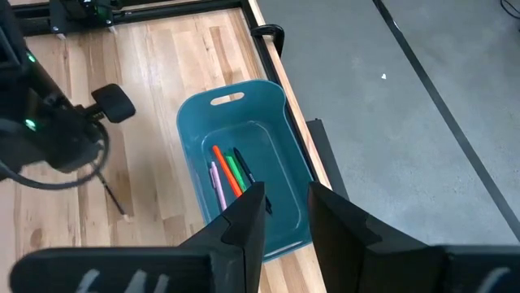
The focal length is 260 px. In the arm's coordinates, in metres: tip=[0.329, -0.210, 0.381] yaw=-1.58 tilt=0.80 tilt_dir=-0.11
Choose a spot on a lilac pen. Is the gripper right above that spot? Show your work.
Lilac pen: at (214, 171)
Spot straight below the gripper: (247, 252)
Offset right in the image ≈ -0.068 m
Offset up in the image ≈ 0.143 m
Image right, in the arm's axes = (cos(yaw), sin(yaw)) = (cos(-1.58), sin(-1.58)) = (-0.009, -1.000)
Image up, in the arm's axes = (-sin(yaw), cos(yaw)) = (1.000, -0.009)
Move = offset right × image right + offset up × image up = -0.068 × (-0.009, -1.000) + 0.143 × (1.000, -0.009) = (0.144, 0.067) m
New position = tip + move = (0.329, -0.210) + (0.144, 0.067) = (0.473, -0.143) m
Distance to move = √(0.144² + 0.067²) = 0.159 m
Lined up (within 0.02 m)? 0.159 ≥ 0.02, so no
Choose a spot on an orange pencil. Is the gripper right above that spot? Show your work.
Orange pencil: at (236, 187)
Spot straight below the gripper: (247, 252)
Offset right in the image ≈ -0.025 m
Offset up in the image ≈ 0.114 m
Image right, in the arm's axes = (cos(yaw), sin(yaw)) = (cos(-1.58), sin(-1.58)) = (-0.009, -1.000)
Image up, in the arm's axes = (-sin(yaw), cos(yaw)) = (1.000, -0.009)
Move = offset right × image right + offset up × image up = -0.025 × (-0.009, -1.000) + 0.114 × (1.000, -0.009) = (0.114, 0.024) m
New position = tip + move = (0.329, -0.210) + (0.114, 0.024) = (0.443, -0.186) m
Distance to move = √(0.114² + 0.024²) = 0.116 m
Lined up (within 0.02 m)? 0.116 ≥ 0.02, so no
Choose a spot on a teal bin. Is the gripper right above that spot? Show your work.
Teal bin: at (244, 124)
Spot straight below the gripper: (247, 252)
Offset right in the image ≈ -0.013 m
Offset up in the image ≈ 0.245 m
Image right, in the arm's axes = (cos(yaw), sin(yaw)) = (cos(-1.58), sin(-1.58)) = (-0.009, -1.000)
Image up, in the arm's axes = (-sin(yaw), cos(yaw)) = (1.000, -0.009)
Move = offset right × image right + offset up × image up = -0.013 × (-0.009, -1.000) + 0.245 × (1.000, -0.009) = (0.245, 0.011) m
New position = tip + move = (0.329, -0.210) + (0.245, 0.011) = (0.574, -0.199) m
Distance to move = √(0.245² + 0.011²) = 0.245 m
Lined up (within 0.02 m)? 0.245 ≥ 0.02, so no
